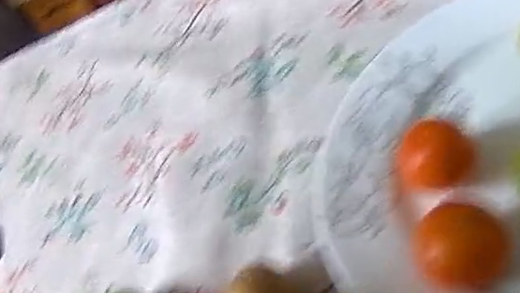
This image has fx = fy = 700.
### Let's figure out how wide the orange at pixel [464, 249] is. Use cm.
3.4cm

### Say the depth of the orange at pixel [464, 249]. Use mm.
222mm

